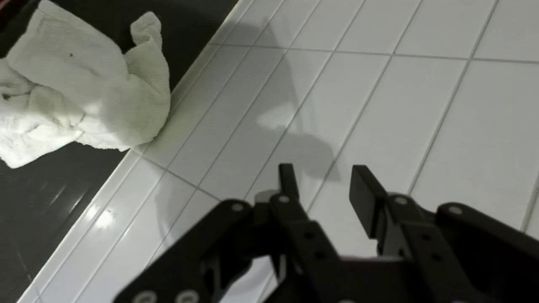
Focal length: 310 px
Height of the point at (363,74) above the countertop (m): 0.311
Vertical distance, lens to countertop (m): 0.476
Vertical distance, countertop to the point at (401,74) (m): 0.351
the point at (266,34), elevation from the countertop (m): 0.122
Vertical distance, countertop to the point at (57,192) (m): 0.000
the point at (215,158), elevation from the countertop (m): 0.180
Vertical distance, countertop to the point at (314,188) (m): 0.324
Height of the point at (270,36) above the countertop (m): 0.133
